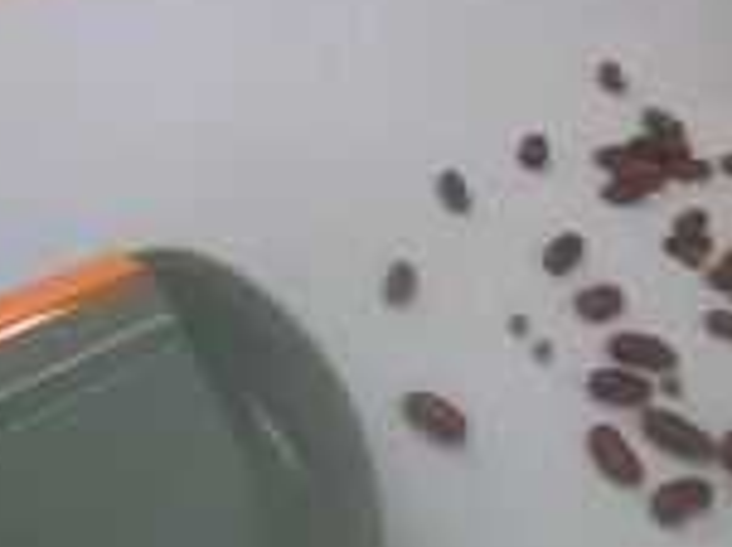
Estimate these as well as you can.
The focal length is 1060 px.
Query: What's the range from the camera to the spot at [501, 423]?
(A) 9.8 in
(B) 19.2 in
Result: (A) 9.8 in
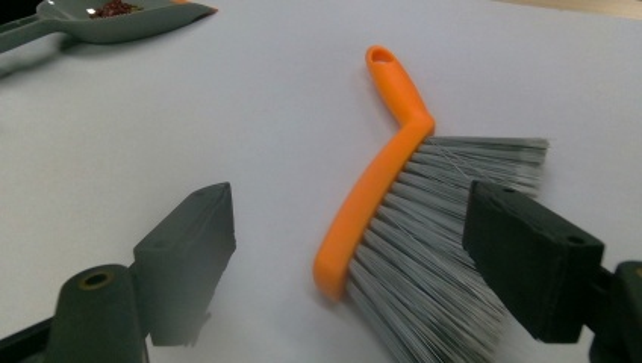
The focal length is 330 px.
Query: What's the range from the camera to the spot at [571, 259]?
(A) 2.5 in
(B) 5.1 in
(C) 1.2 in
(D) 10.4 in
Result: (A) 2.5 in
